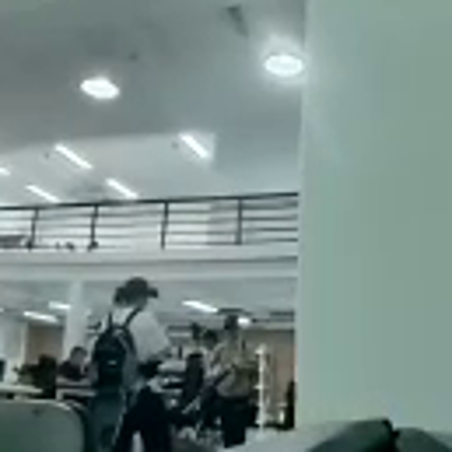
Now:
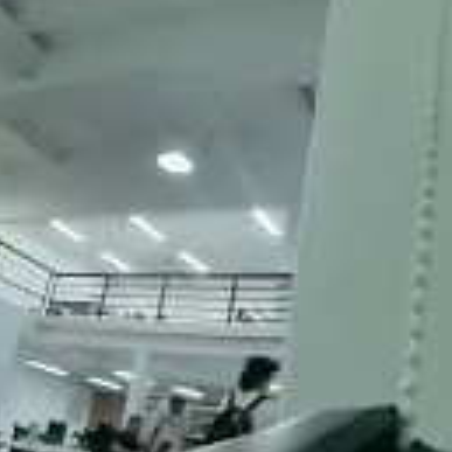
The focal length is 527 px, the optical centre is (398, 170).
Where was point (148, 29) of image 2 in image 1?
out of view
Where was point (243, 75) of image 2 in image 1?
[176, 2]
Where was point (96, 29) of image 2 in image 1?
out of view
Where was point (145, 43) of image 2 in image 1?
out of view
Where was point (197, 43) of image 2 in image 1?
out of view
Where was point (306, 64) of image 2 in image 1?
out of view
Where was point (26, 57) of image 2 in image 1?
out of view
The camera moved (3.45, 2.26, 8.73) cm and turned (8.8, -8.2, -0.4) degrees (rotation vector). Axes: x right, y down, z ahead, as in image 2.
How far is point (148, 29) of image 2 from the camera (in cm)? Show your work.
Match in image 1: out of view, so can't triangulate
Depth ≈ 206.6 cm
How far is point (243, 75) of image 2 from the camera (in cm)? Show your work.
Match in image 1: (176, 2)
Lens distortion: too large to triangulate
Depth ≈ 191.9 cm
